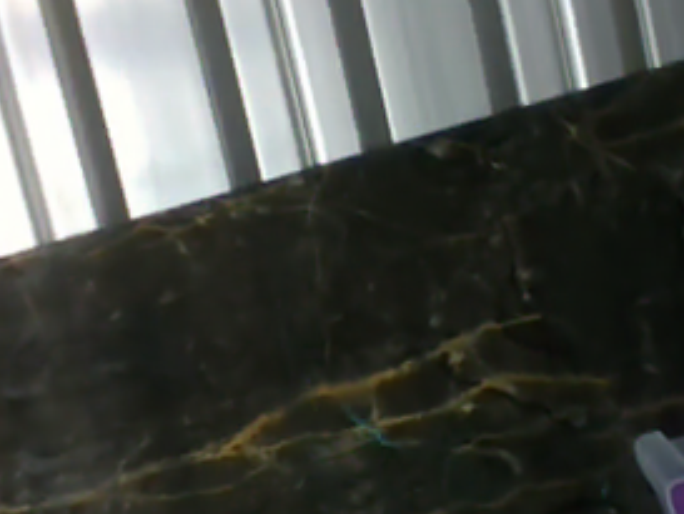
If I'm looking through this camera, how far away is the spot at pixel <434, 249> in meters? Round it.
About 0.33 m.

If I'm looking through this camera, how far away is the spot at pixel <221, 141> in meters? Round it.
About 0.33 m.

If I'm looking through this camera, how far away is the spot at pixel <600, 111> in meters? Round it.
About 0.32 m.

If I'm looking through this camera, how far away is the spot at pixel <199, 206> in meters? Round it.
About 0.33 m.

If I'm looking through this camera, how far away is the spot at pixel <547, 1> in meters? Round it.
About 0.32 m.

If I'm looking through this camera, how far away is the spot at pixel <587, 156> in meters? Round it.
About 0.33 m.

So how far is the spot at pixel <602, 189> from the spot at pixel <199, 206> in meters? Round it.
My estimate is 0.12 m.

